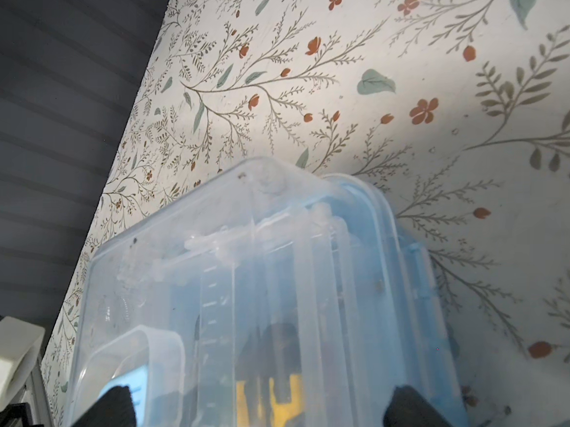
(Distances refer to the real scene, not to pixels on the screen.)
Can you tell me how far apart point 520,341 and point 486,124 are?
0.336ft

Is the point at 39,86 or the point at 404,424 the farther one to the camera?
the point at 39,86

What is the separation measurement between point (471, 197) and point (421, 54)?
0.318 feet

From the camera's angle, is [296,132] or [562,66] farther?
[296,132]

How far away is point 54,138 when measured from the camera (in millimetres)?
523

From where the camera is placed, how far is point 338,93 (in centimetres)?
25.8

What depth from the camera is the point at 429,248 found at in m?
0.187

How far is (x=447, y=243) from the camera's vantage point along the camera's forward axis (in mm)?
181

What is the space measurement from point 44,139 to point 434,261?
59.3 cm

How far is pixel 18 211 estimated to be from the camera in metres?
0.510

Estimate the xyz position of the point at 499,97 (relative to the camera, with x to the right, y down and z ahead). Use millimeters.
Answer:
(112, -57, 184)

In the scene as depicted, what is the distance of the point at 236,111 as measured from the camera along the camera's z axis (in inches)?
13.52

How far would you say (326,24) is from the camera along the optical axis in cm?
28.6

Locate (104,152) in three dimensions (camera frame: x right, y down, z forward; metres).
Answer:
(-0.328, -0.103, 0.576)

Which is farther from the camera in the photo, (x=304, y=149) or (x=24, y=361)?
(x=304, y=149)

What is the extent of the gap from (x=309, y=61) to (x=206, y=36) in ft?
0.697

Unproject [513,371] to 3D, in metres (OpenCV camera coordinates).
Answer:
(0.099, 0.065, 0.151)

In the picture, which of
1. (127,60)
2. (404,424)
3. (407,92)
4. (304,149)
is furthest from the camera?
(127,60)

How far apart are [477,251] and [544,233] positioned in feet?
0.089

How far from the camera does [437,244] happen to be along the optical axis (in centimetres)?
18.5

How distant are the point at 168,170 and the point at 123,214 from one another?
117mm

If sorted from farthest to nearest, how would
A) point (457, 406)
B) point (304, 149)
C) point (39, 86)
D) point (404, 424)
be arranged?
point (39, 86)
point (304, 149)
point (457, 406)
point (404, 424)

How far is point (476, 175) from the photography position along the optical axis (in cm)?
18.1
